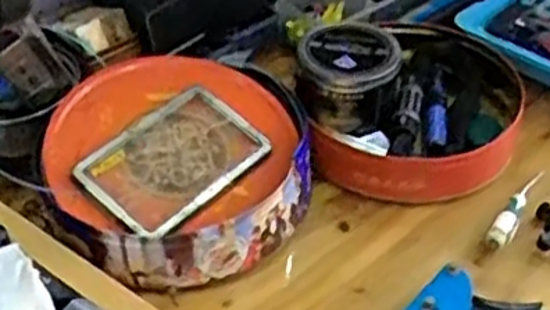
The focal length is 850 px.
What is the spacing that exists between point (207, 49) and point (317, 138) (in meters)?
0.20

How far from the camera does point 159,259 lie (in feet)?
2.75

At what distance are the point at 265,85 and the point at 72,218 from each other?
0.28 metres

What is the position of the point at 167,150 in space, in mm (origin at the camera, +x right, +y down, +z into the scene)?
(-116, -5, 923)

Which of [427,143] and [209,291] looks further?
[427,143]

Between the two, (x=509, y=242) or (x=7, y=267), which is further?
(x=509, y=242)

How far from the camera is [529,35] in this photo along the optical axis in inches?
44.08

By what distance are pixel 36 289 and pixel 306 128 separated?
36.3 centimetres

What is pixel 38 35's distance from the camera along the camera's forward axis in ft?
3.17

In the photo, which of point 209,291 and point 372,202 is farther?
point 372,202

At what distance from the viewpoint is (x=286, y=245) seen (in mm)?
912

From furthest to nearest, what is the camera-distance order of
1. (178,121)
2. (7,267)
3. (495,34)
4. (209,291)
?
(495,34)
(178,121)
(209,291)
(7,267)

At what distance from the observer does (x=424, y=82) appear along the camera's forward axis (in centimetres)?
109.3

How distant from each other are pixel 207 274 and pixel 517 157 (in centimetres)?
41.4

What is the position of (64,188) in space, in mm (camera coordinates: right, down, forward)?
(-214, 34, 870)

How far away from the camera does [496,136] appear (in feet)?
3.43

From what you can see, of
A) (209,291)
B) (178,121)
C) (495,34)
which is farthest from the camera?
(495,34)

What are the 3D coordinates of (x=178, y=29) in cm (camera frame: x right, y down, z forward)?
(-12.7, -16.5, 112.3)

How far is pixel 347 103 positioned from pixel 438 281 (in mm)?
263

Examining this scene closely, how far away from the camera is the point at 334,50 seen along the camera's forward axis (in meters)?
1.01

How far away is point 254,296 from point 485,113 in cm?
39.6

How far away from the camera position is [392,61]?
1007 millimetres

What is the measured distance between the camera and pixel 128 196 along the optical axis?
879 millimetres
